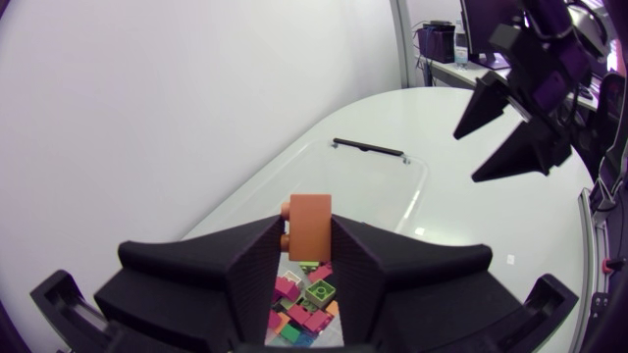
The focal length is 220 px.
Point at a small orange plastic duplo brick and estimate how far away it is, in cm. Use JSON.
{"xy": [311, 226], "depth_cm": 10.3}
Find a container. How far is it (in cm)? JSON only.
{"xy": [417, 186], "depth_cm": 21.4}
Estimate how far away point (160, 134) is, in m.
0.416
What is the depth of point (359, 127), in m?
0.686
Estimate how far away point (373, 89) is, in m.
1.074
